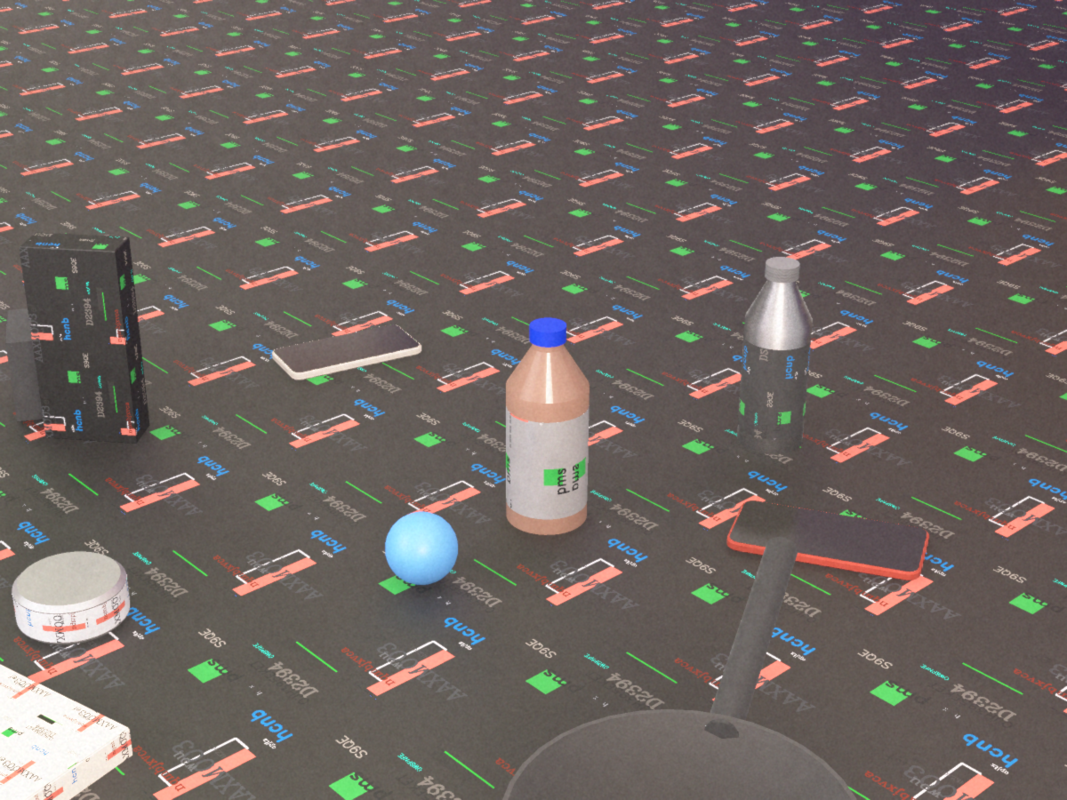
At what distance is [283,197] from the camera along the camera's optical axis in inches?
85.09

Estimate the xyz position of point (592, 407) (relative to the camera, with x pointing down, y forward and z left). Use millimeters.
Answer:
(7, 1623, -57)

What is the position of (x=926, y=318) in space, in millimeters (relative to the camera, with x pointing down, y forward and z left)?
(-88, 1819, -426)

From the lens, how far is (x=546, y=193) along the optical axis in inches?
85.85

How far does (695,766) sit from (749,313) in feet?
1.912

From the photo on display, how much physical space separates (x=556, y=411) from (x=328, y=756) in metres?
0.354

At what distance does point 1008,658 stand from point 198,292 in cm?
101.0

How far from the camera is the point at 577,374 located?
1370 millimetres

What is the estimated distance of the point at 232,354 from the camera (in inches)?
68.11

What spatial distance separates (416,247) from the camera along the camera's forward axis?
6.576ft

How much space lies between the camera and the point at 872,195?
85.80 inches

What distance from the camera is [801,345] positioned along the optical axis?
4.909 feet

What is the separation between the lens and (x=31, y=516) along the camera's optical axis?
4.697ft

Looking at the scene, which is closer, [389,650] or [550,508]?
[389,650]

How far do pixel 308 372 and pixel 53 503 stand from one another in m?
0.316

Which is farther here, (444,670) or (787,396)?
(787,396)

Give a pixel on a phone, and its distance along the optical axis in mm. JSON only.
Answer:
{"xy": [832, 539], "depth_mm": 1388}

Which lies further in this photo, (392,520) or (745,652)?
(392,520)
